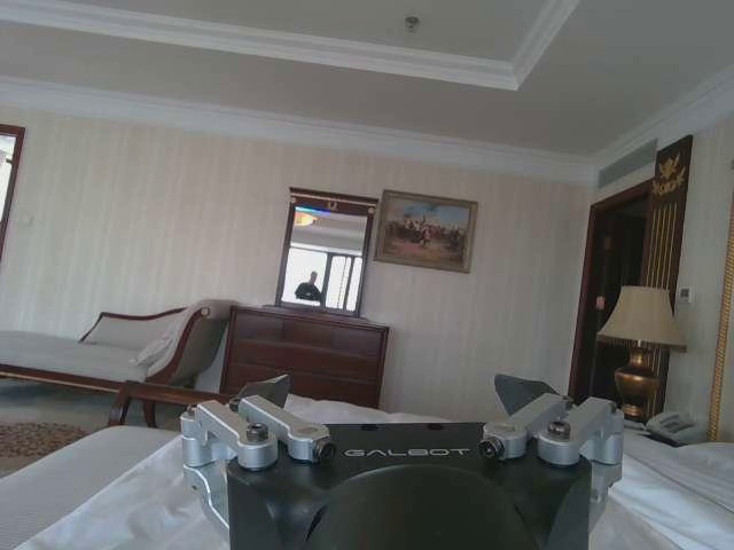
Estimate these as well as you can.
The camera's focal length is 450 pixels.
Q: How far from the camera would you say pixel [138, 246] is?
A: Roughly 373 centimetres.
Q: Which of pixel [442, 309] or pixel [523, 18] is the shorter distance from the camera?
A: Pixel [523, 18], by the look of it.
Q: What depth would a depth sensor at the camera report for pixel [84, 120]?
A: About 378 centimetres.
Q: How far is pixel [148, 165] away from pixel [84, 120]?
A: About 67 centimetres, straight-line.
Q: If I drew a straight line from pixel [413, 34] to pixel [442, 309], how long would it be?
A: My estimate is 204 centimetres.
